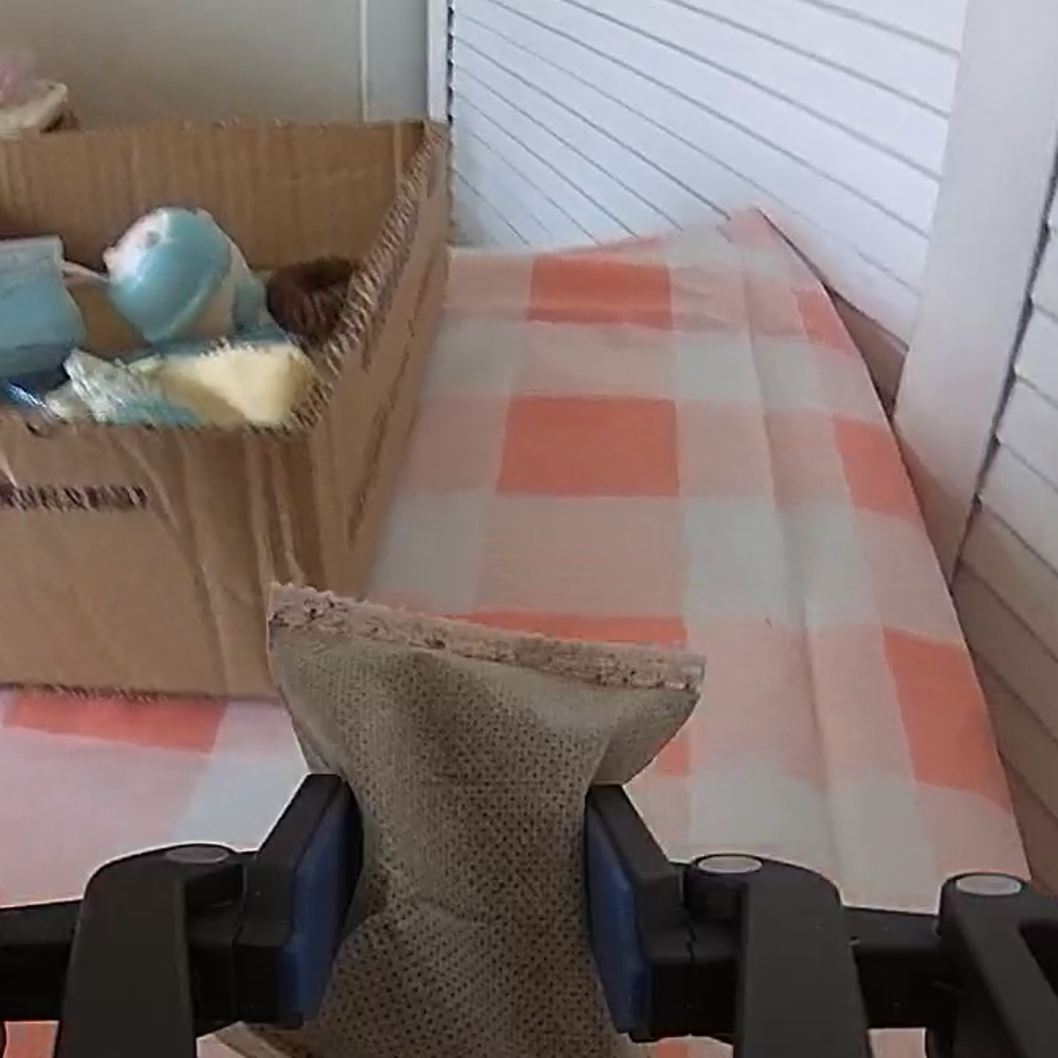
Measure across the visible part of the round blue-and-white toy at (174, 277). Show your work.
Actual size ≈ 4.6 cm
Opposite edges: (107, 292), (244, 262)
Apparent size = √((244 - 107)² + (292 - 262)²) = 140 px
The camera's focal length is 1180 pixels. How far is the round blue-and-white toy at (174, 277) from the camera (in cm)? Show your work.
Depth = focal length × actual size / apparent size = 1180 × 4.6 / 140 = 38.8 cm
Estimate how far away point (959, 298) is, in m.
0.35
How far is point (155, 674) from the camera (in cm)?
26.4
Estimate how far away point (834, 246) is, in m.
0.49
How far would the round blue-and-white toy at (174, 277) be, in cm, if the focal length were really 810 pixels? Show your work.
Depth = focal length × actual size / apparent size = 810 × 4.6 / 140 = 26.6 cm
